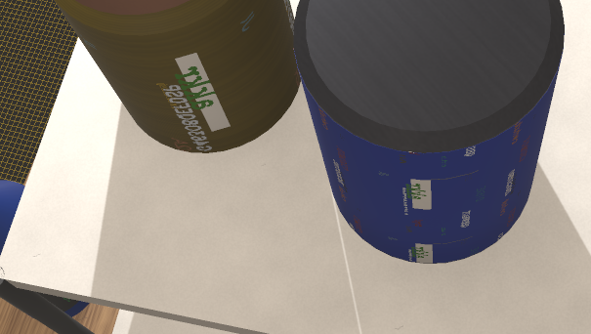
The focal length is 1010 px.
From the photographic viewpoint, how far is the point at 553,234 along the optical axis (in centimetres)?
35.7

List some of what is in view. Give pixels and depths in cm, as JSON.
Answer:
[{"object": "can", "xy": [430, 81], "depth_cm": 26.5}]

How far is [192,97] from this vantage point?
0.337 metres

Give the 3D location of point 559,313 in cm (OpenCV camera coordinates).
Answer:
(9.1, 5.1, 34.7)

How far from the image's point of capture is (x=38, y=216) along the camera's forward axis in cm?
38.7

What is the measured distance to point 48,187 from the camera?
15.38 inches

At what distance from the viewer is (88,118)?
400 millimetres

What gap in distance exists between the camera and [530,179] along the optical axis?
333 millimetres

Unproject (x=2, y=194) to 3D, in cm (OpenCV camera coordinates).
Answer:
(-16.6, 1.6, 57.6)

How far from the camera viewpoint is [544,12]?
26.8 centimetres

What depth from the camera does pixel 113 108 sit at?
0.400 metres
